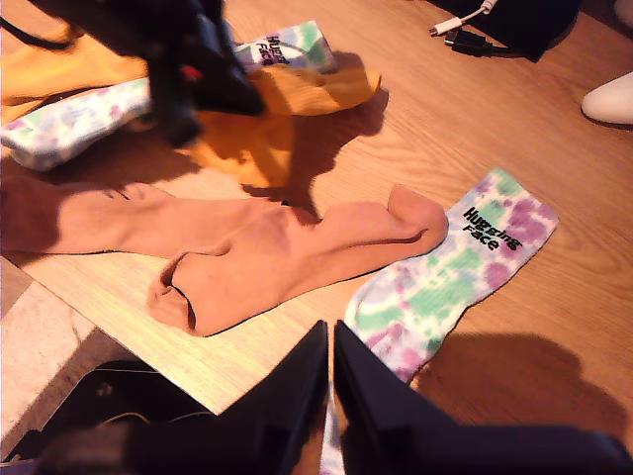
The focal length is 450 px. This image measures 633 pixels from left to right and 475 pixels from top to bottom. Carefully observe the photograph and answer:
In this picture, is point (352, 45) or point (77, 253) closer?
point (77, 253)

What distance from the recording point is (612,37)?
0.46 metres

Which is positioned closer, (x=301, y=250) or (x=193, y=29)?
(x=193, y=29)

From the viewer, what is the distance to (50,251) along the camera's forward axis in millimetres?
384

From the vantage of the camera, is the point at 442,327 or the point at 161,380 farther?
the point at 161,380

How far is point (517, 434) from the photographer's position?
0.182 ft

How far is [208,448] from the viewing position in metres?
0.05

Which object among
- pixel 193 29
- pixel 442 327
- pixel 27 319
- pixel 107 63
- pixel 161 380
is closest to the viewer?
pixel 193 29

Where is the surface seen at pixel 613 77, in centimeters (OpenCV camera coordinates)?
(28.9, -16.1, 44.6)

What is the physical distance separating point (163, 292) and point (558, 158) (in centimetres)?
37.2

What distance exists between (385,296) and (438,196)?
10.8 cm

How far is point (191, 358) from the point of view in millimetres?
365

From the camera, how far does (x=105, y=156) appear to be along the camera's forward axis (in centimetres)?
41.2

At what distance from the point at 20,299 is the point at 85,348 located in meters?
0.22

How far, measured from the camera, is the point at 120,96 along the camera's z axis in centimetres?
38.7

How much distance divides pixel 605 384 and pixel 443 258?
162mm

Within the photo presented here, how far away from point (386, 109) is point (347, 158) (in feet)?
0.21

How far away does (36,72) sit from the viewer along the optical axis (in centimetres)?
41.4

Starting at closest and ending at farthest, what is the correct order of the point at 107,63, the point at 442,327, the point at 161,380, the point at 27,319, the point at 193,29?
the point at 193,29
the point at 442,327
the point at 107,63
the point at 161,380
the point at 27,319

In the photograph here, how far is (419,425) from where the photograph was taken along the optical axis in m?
0.08

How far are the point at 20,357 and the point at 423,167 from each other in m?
1.11

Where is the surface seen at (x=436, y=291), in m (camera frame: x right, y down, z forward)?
(0.095, 0.043, 0.375)

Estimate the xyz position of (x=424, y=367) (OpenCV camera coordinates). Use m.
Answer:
(0.083, 0.104, 0.366)
